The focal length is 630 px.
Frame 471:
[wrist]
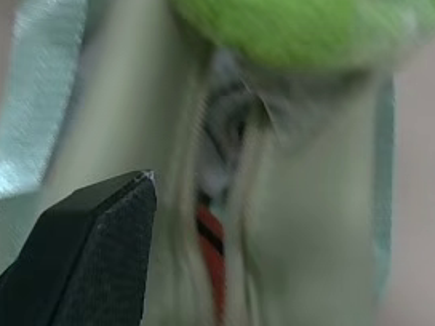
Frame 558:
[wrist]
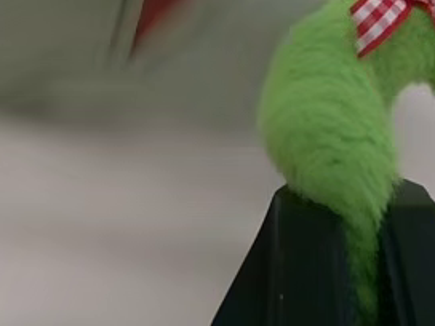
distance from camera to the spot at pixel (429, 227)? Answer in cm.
7.4 cm
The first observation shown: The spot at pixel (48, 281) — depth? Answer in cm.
7.1 cm
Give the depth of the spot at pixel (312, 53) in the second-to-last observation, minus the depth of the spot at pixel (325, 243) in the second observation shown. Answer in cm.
4.1 cm
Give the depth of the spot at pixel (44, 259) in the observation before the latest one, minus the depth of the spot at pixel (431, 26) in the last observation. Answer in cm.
-2.1 cm
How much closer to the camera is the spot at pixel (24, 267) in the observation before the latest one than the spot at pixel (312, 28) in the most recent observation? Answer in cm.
2.1 cm
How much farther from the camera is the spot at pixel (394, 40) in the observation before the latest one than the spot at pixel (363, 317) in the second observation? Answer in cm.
4.0 cm
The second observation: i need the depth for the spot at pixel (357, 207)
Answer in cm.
7.7 cm
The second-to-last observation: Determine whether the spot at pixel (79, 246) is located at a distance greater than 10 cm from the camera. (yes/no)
No
